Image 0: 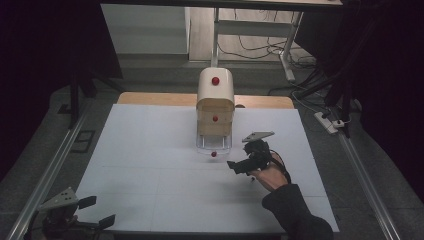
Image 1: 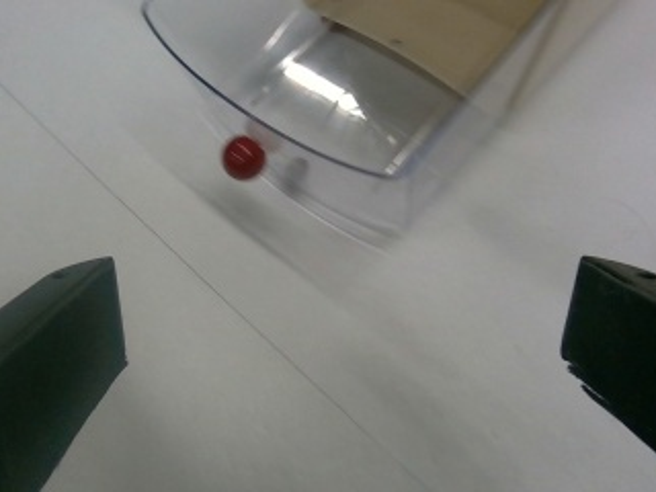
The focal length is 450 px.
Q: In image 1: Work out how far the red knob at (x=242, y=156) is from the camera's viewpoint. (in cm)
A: 16.3 cm
